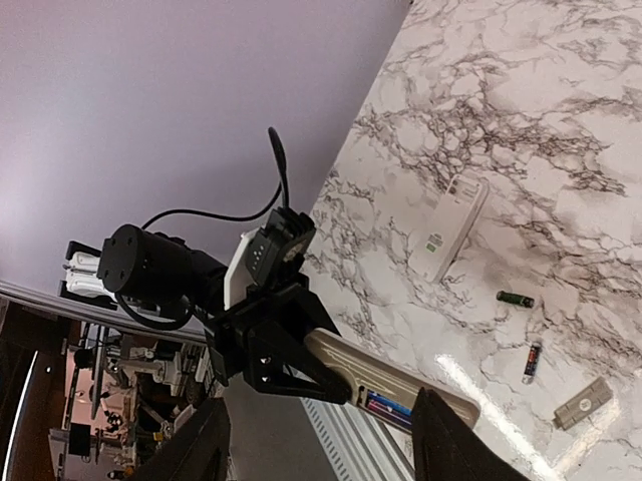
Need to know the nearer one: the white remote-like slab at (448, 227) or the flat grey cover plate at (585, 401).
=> flat grey cover plate
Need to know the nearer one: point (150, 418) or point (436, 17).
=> point (436, 17)
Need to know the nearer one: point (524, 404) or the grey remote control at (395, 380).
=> grey remote control at (395, 380)
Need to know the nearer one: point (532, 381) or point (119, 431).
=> point (532, 381)
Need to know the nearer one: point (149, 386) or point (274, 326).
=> point (274, 326)
